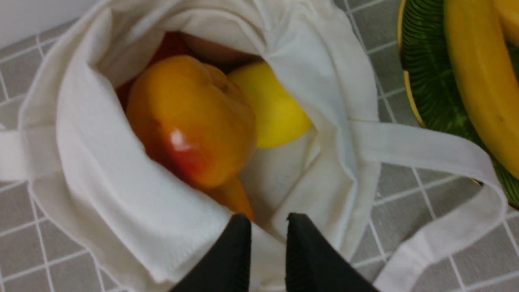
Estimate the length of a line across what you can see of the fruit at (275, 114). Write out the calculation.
Real size: about 6.2 cm
Endpoints: (254, 63), (288, 143)
Apparent size = sqrt((288 - 254)^2 + (143 - 63)^2) = 87 px
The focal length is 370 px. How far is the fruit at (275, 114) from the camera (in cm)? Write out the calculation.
Distance = focal length * real size / apparent size = 370 * 6.2 / 87 = 26.4 cm
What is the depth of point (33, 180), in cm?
19.7
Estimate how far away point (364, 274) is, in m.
0.29
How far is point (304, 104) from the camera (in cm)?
23.0
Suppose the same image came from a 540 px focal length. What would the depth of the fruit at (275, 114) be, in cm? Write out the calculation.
Distance = focal length * real size / apparent size = 540 * 6.2 / 87 = 38.5 cm
